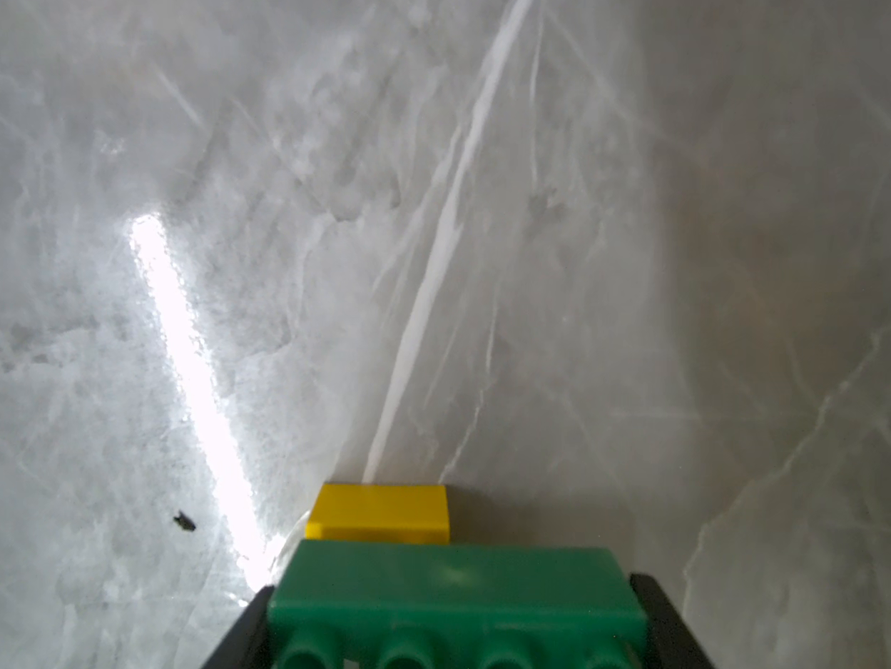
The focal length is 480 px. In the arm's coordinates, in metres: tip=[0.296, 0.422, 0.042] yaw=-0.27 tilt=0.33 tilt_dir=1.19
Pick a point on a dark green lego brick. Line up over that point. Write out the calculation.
Dark green lego brick: pixel (454, 576)
Spot straight below the gripper: (426, 616)
Gap right in the image ≈ 0.004 m
Gap up in the image ≈ 0.013 m
Image right, in the arm's axes = (cos(yaw), sin(yaw)) = (cos(-0.27), sin(-0.27)) = (0.964, -0.267)
Image up, in the arm's axes = (-sin(yaw), cos(yaw)) = (0.267, 0.964)
Move = gap right × image right + gap up × image up = 0.004 × (0.964, -0.267) + 0.013 × (0.267, 0.964) = (0.007, 0.011) m
Goal = tip + move = (0.296, 0.422) + (0.007, 0.011) = (0.303, 0.433) m
Length of the move = √(0.007² + 0.011²) = 0.013 m
Already lined up (within 0.02 m)? 0.013 < 0.02, so yes
